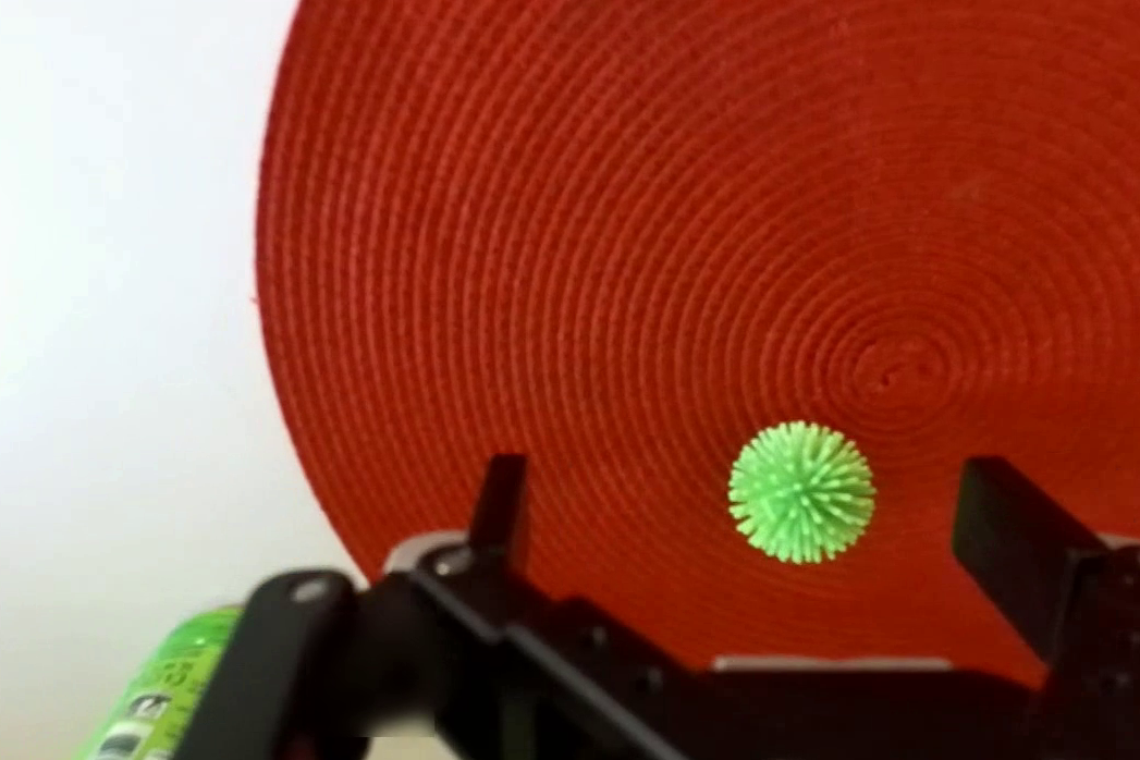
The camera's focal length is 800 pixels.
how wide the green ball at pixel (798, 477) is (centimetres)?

3.8

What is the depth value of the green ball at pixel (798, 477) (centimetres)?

20.8

